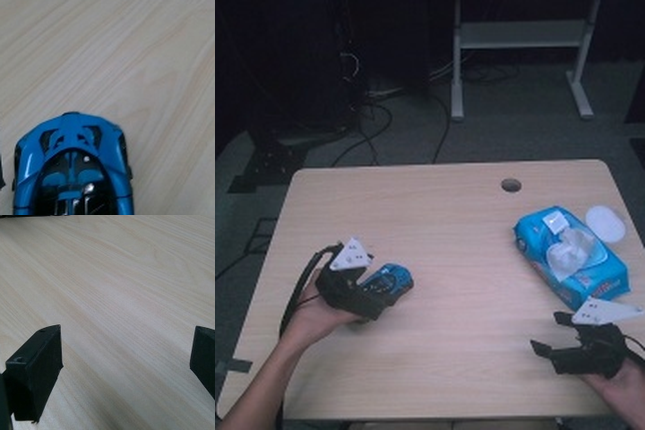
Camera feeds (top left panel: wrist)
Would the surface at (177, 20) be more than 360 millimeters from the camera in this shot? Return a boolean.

false

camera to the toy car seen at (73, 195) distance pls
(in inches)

approximately 6 inches

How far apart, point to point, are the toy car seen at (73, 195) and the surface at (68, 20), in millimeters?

approximately 178 millimeters

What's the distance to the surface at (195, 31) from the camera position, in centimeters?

approximately 25 centimeters

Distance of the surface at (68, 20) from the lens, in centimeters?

approximately 27 centimeters

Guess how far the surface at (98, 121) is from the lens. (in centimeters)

approximately 18 centimeters

